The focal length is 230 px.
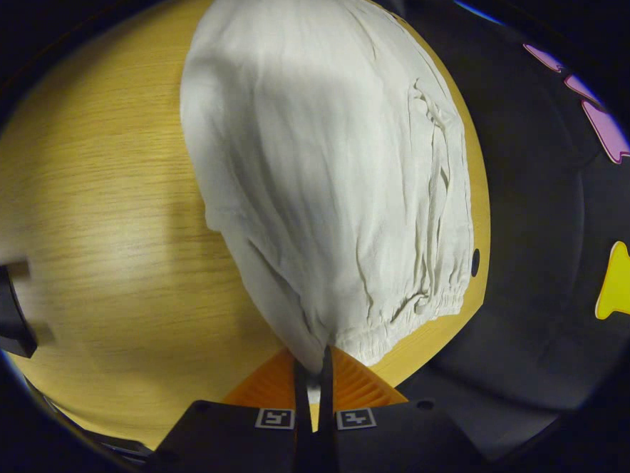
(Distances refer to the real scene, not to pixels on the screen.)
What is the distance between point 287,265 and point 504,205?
49.4cm

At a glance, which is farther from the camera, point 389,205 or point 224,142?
point 389,205

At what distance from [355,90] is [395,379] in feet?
1.137

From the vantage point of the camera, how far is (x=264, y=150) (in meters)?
0.108

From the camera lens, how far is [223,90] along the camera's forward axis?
0.090 meters

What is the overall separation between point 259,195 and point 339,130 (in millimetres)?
73

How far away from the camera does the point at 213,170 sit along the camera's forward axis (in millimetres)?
96

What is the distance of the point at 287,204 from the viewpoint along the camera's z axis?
117mm

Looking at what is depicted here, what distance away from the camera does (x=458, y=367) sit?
435 millimetres

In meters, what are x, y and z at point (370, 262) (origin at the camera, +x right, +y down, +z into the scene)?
(0.037, 0.020, 0.150)

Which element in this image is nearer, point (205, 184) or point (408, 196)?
point (205, 184)

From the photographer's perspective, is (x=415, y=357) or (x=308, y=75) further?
(x=415, y=357)

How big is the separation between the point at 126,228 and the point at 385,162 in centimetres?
17.0

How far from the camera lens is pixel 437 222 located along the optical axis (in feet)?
0.681

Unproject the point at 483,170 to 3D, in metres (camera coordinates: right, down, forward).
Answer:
(0.363, -0.168, 0.374)

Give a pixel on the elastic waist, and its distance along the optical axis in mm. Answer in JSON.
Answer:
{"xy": [403, 321], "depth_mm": 184}

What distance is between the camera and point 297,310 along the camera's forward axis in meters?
0.120

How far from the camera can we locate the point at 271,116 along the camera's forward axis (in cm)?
10.7
